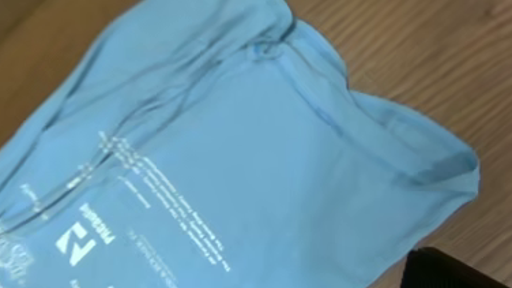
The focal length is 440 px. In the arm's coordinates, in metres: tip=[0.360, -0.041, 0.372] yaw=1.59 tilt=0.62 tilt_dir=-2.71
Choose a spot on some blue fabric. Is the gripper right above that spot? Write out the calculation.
Blue fabric: pixel (210, 190)
Where the gripper would land: (298, 190)
Gap right in the picture ≈ -0.095 m
Gap up in the picture ≈ -0.002 m
Picture right, in the arm's axes = (cos(yaw), sin(yaw)) = (cos(1.59), sin(1.59)) = (-0.019, 1.000)
Picture up, in the arm's axes = (-sin(yaw), cos(yaw)) = (-1.000, -0.019)
Move = gap right · picture right + gap up · picture up = -0.095 · (-0.019, 1.000) + (-0.002) · (-1.000, -0.019) = (0.004, -0.095) m
Target = tip + move = (0.360, -0.041) + (0.004, -0.095) = (0.364, -0.136) m
Distance to move = √(0.004² + (-0.095)²) = 0.095 m
Lined up (within 0.02 m)? 0.095 ≥ 0.02, so no
